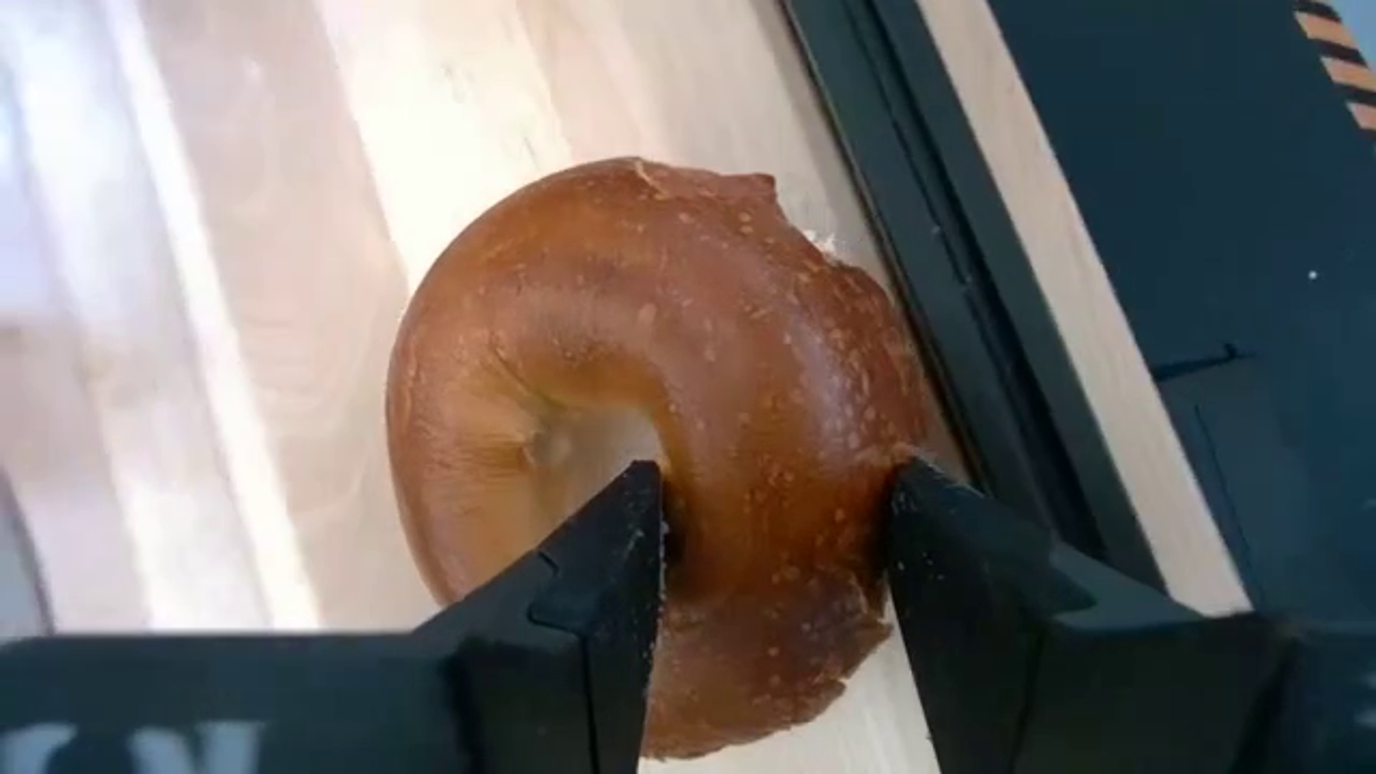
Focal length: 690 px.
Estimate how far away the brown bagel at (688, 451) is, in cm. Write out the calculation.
Real size ≈ 9.3 cm
Edge pixels: (434, 262), (884, 597)
Apparent size = sqrt((884 - 434)^2 + (597 - 262)^2) = 561 px
Distance from the camera = focal length * real size / apparent size = 690 * 9.3 / 561 = 11.4 cm
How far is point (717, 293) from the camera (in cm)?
10.3
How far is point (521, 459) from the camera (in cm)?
11.8
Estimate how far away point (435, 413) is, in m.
0.117
